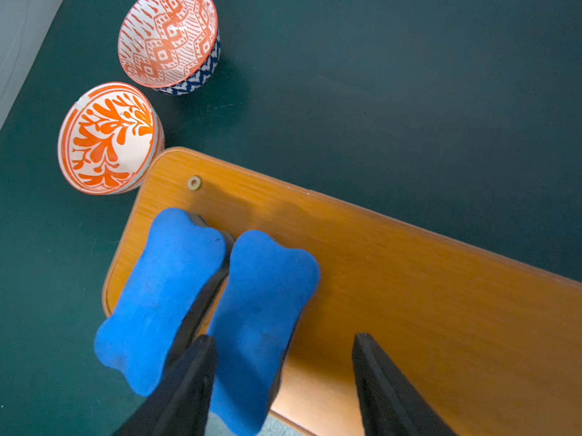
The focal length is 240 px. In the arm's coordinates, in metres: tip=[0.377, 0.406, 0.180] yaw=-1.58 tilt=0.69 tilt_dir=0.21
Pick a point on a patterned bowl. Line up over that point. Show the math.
Patterned bowl: at (112, 133)
Spot straight below the gripper: (288, 355)
Error right in the picture ≈ -0.229 m
Error up in the picture ≈ 0.176 m
Picture right, in the arm's axes = (cos(yaw), sin(yaw)) = (cos(-1.58), sin(-1.58)) = (-0.009, -1.000)
Picture up, in the arm's axes = (-sin(yaw), cos(yaw)) = (1.000, -0.009)
Move = error right × picture right + error up × picture up = -0.229 × (-0.009, -1.000) + 0.176 × (1.000, -0.009) = (0.178, 0.227) m
New position = tip + move = (0.377, 0.406) + (0.178, 0.227) = (0.555, 0.633) m
Distance to move = √(0.178² + 0.227²) = 0.288 m
Already lined up (within 0.02 m)? 0.288 ≥ 0.02, so no
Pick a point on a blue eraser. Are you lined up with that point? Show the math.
Blue eraser: at (274, 274)
Spot straight below the gripper: (288, 355)
Error right in the picture ≈ -0.005 m
Error up in the picture ≈ 0.029 m
Picture right, in the arm's axes = (cos(yaw), sin(yaw)) = (cos(-1.58), sin(-1.58)) = (-0.009, -1.000)
Picture up, in the arm's axes = (-sin(yaw), cos(yaw)) = (1.000, -0.009)
Move = error right × picture right + error up × picture up = -0.005 × (-0.009, -1.000) + 0.029 × (1.000, -0.009) = (0.029, 0.005) m
New position = tip + move = (0.377, 0.406) + (0.029, 0.005) = (0.406, 0.411) m
Distance to move = √(0.029² + 0.005²) = 0.029 m
Lined up (within 0.02 m)? 0.029 ≥ 0.02, so no
